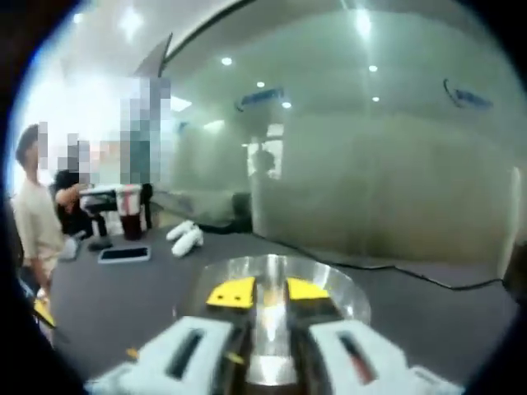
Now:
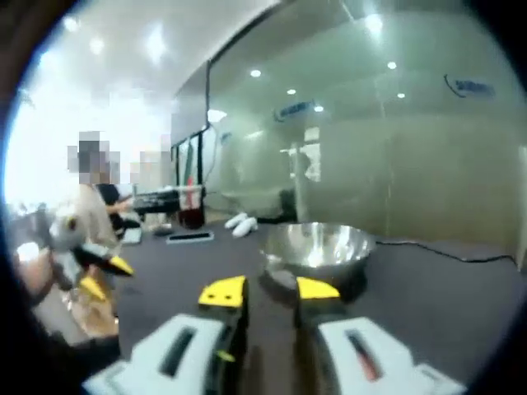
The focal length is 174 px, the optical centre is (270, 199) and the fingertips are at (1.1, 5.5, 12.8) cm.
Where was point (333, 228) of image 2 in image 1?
[293, 264]
